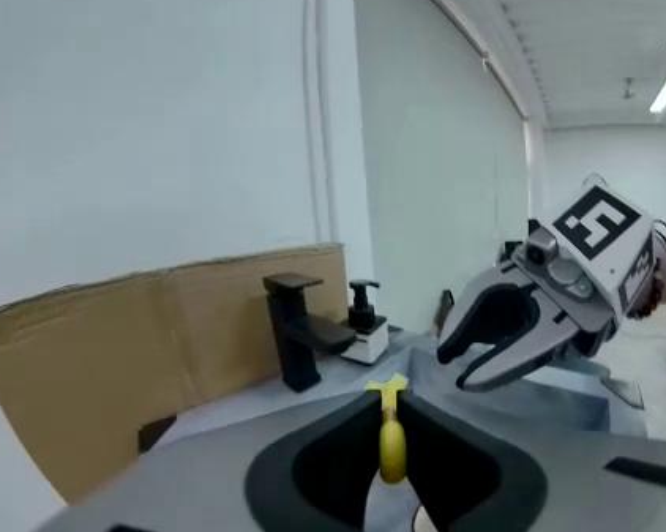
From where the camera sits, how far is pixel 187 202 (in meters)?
0.351

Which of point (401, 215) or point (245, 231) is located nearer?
point (245, 231)

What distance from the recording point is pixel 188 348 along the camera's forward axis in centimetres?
32.4

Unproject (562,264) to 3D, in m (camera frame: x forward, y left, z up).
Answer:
(0.132, -0.176, 0.003)

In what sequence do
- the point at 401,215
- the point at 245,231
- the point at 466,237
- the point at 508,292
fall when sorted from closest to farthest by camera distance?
the point at 508,292
the point at 245,231
the point at 401,215
the point at 466,237

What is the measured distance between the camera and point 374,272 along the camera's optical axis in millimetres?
901

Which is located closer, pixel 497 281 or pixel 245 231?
pixel 497 281

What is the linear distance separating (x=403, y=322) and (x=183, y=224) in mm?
932

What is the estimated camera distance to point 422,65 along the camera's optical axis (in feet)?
3.253

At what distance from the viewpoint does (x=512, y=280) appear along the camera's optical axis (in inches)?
6.85

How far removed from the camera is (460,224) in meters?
1.322

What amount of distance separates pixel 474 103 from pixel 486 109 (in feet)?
1.047

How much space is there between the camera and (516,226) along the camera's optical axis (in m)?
2.286

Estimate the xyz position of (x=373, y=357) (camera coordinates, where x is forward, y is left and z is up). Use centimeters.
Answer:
(38.3, -6.5, -15.6)

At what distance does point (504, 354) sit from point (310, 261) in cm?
35.0

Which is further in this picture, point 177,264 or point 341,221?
point 341,221

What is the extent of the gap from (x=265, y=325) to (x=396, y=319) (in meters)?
0.742

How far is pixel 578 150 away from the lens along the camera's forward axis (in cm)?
238.4

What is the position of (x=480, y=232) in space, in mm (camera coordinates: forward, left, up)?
(1541, -1081, 261)

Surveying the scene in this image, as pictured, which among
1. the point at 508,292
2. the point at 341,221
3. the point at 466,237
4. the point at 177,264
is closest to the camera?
the point at 508,292

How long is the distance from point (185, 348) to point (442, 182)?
4.276 ft

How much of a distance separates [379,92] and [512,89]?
2537 mm

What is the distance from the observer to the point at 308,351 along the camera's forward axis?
13.84 inches
